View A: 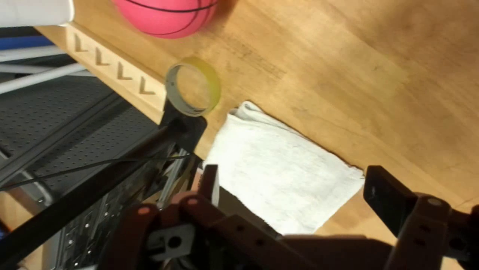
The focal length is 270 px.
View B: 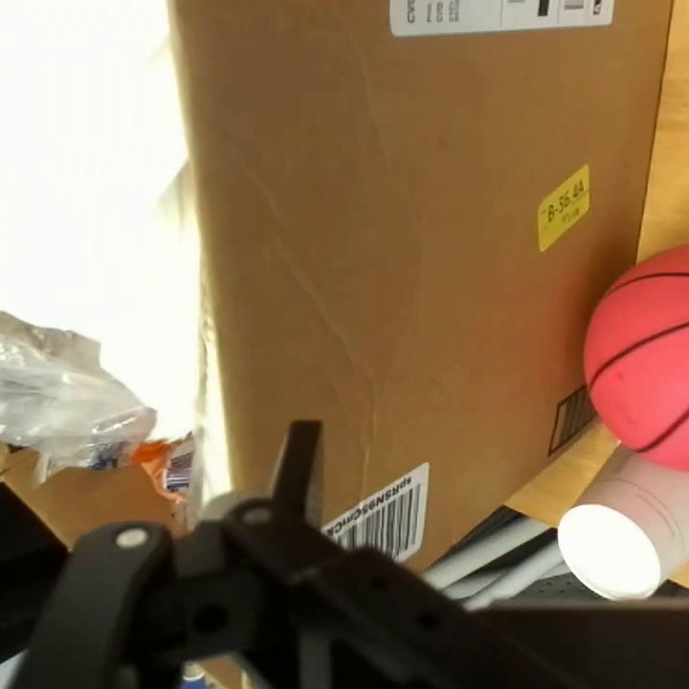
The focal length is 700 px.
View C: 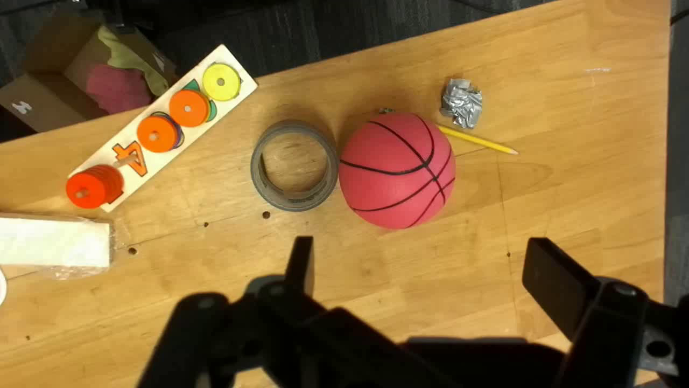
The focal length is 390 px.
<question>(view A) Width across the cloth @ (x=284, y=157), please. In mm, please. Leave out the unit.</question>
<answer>210</answer>
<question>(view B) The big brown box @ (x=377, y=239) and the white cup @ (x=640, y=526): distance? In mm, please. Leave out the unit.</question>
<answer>221</answer>
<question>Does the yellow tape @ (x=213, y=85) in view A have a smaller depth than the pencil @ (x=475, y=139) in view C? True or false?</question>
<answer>True</answer>
